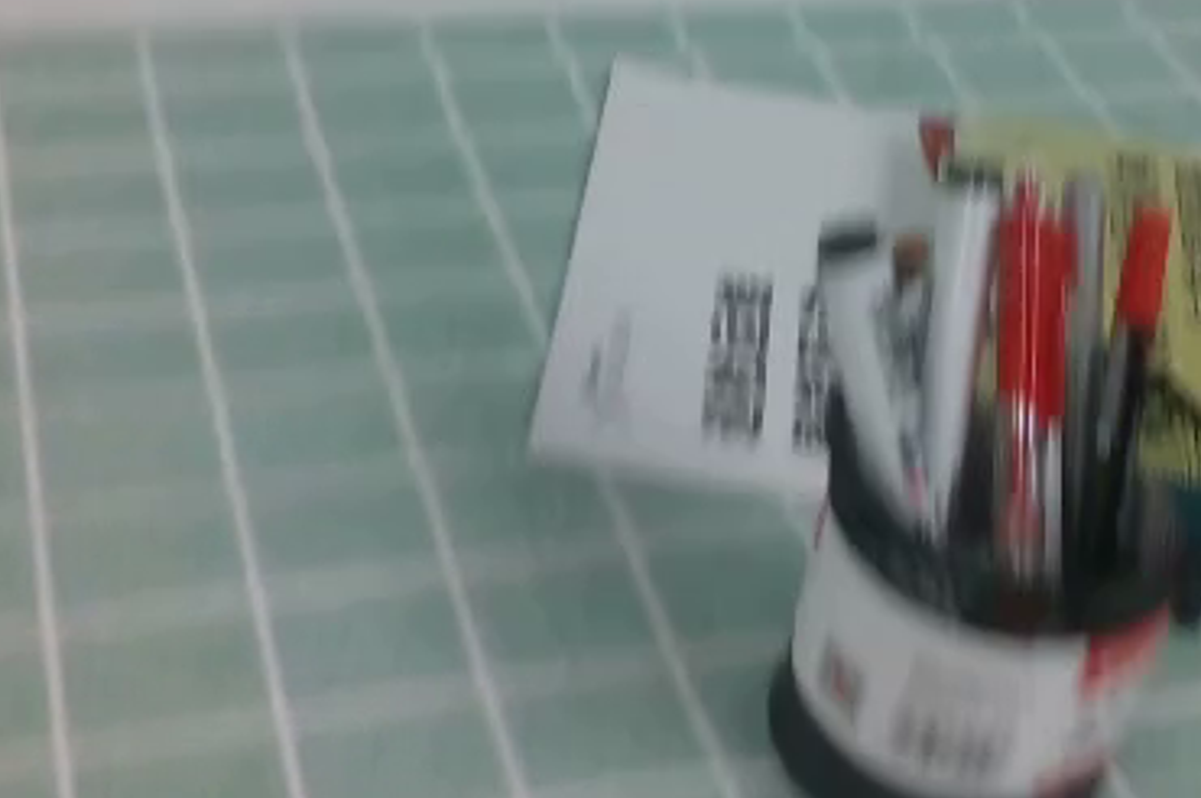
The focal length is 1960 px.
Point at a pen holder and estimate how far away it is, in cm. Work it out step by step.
Position in the image: (959, 731)
Endpoints: (809, 565), (1165, 640)
Apparent size = sqrt((1165 - 809)**2 + (640 - 565)**2) = 364 px
True size ~ 7.6 cm
Depth = focal length * true size / apparent size = 1960 * 7.6 / 364 = 40.9 cm
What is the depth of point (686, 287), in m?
0.60
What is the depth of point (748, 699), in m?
0.47
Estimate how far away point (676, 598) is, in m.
0.50
